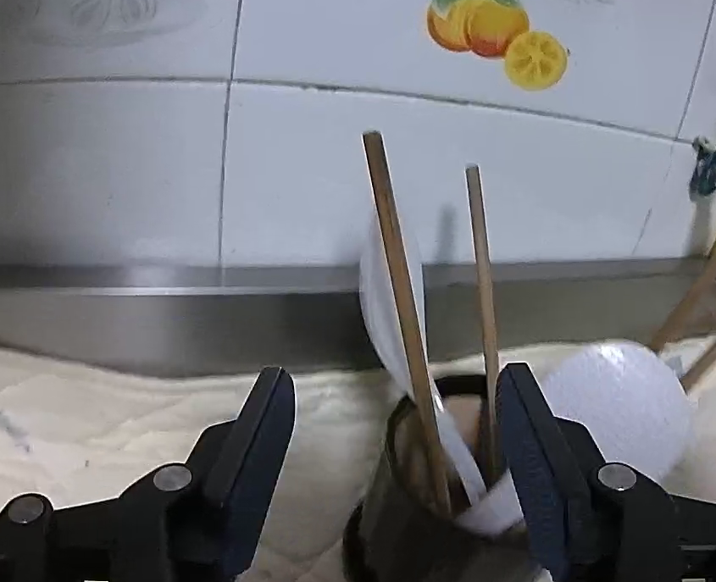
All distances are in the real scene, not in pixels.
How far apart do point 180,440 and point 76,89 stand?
0.712 ft

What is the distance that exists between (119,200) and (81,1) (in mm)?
110

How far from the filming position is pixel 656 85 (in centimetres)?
31.1

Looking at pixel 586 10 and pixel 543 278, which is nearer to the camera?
pixel 586 10

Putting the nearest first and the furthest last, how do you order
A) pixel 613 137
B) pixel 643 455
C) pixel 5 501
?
pixel 643 455
pixel 5 501
pixel 613 137

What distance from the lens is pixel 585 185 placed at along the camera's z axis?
0.34 metres

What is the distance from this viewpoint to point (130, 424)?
303 mm

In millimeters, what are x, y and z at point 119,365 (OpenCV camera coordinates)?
(-143, 47, 290)

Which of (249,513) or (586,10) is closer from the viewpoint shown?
(249,513)

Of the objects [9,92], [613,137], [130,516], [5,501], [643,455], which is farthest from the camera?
[613,137]

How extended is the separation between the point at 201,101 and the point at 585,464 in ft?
0.79

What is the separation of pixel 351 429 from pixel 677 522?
0.956 feet

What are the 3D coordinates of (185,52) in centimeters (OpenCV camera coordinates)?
(-8.7, -11.6, 22.9)

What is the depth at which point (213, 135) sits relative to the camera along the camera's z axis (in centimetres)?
25.9

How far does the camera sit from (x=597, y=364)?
0.19 m

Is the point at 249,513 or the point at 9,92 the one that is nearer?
the point at 249,513

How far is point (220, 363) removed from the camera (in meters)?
0.31

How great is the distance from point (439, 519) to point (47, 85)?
0.885 ft

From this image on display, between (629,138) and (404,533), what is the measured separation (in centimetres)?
30.5

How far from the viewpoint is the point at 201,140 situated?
0.849 ft

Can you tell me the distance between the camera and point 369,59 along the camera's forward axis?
257mm

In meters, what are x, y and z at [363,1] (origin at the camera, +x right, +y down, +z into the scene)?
(0.001, -0.147, 0.237)

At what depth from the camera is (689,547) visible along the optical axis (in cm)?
6.2
